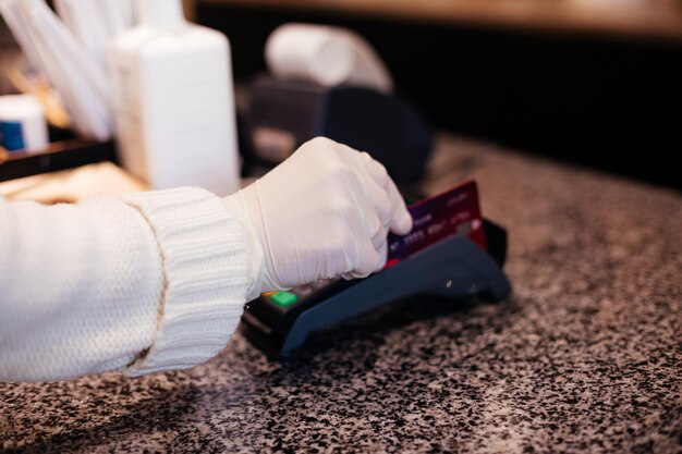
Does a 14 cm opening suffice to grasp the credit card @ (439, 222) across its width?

yep

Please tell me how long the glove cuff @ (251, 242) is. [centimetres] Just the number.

6.9

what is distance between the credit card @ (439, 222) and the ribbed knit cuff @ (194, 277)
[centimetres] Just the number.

20.7

